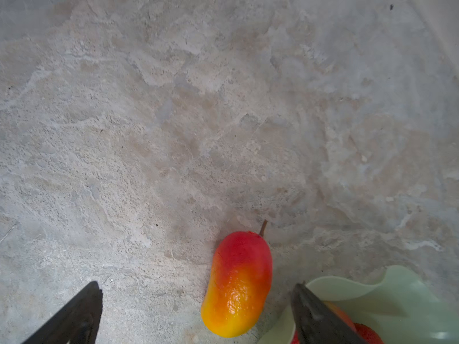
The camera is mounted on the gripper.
**Question:** How much do the fingers need to go left or right to get in line with the fruit bowl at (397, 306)?
a: right by 16.9 centimetres
b: left by 16.9 centimetres
**Answer:** a: right by 16.9 centimetres

**Question:** Check the wrist cam and decide if the hand goes up or down to aim at the fruit bowl.
a: up
b: down
**Answer:** b: down

**Question:** Does the TCP fall short of the fruit bowl after 9 centimetres along its heading?
a: Yes
b: No
**Answer:** b: No

